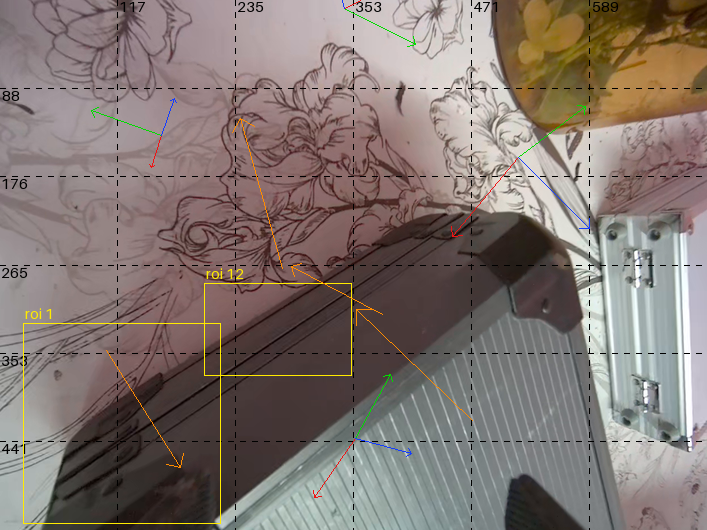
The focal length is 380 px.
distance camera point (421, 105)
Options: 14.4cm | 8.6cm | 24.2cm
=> 24.2cm
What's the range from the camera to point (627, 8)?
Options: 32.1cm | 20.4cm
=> 20.4cm
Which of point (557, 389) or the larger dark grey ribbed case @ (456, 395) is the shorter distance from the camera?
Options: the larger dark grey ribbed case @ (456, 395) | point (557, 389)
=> the larger dark grey ribbed case @ (456, 395)
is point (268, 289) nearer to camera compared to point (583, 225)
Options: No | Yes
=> Yes
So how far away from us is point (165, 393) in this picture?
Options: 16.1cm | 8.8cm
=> 16.1cm
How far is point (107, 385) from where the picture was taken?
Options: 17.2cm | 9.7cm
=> 17.2cm
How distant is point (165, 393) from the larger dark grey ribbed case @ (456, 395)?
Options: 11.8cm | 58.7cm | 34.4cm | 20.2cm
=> 11.8cm
